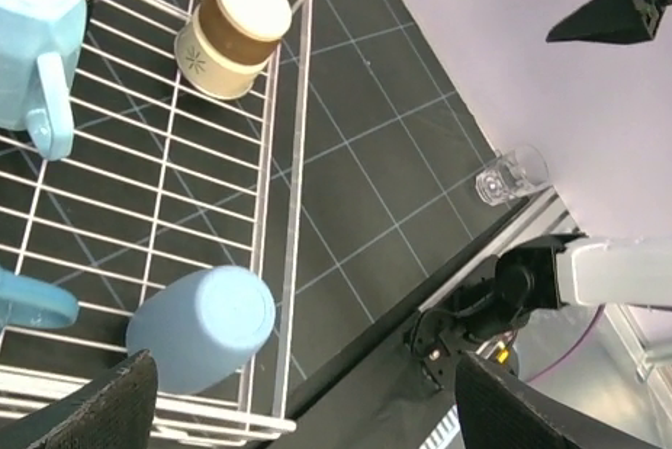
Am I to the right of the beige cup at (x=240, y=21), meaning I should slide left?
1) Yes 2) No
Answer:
1
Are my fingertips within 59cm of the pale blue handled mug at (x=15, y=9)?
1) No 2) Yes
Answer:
2
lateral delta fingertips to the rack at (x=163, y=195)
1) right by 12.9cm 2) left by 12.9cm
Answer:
2
